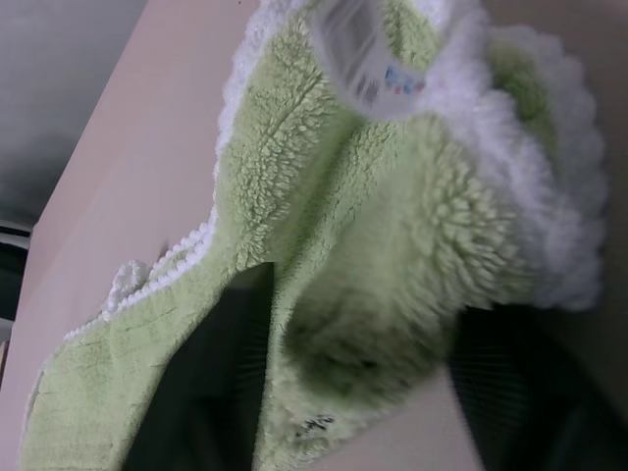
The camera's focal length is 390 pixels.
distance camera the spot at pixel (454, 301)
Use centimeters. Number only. 6.3
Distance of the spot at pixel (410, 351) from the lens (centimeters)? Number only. 6.7
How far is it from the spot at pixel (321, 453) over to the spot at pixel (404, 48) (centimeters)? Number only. 10.7
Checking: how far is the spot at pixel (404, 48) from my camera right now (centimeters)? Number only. 8.4
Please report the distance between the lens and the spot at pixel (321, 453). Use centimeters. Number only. 10.8
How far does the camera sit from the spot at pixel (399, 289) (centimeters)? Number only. 6.5
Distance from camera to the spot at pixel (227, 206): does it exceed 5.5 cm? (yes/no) Yes.
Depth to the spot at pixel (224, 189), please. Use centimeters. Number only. 11.0
